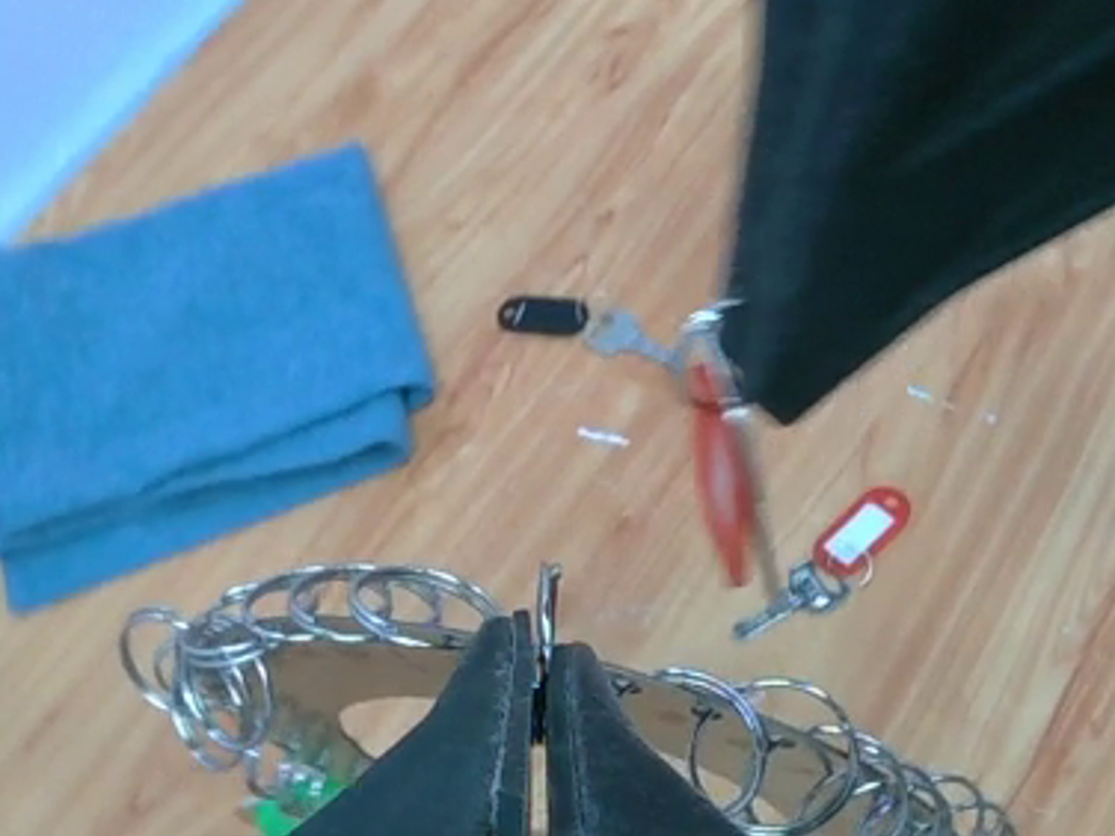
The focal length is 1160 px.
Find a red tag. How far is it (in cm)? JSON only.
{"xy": [873, 520], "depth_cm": 48.9}
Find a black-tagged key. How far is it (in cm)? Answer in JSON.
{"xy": [523, 312], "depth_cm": 58.2}
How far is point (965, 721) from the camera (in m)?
0.443
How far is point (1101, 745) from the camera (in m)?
0.428
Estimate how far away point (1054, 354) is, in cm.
51.0
